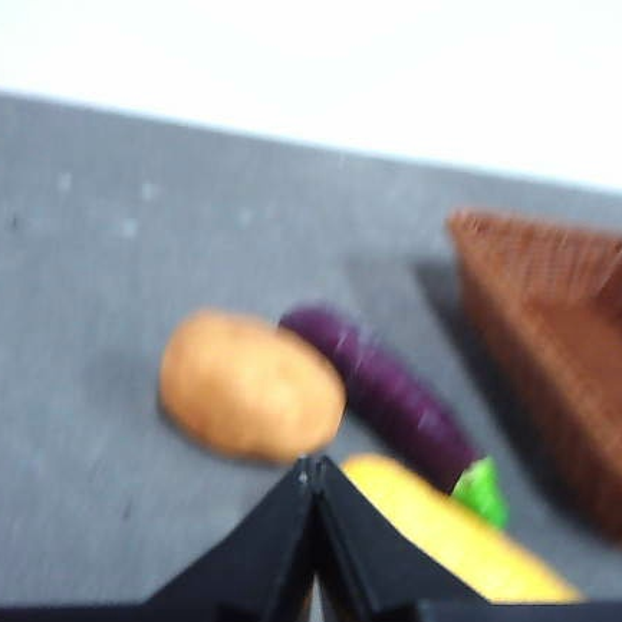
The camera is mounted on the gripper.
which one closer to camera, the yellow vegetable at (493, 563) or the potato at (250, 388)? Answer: yellow vegetable
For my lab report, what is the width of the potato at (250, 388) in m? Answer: 0.091
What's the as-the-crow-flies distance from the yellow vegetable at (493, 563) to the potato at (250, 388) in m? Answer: 0.123
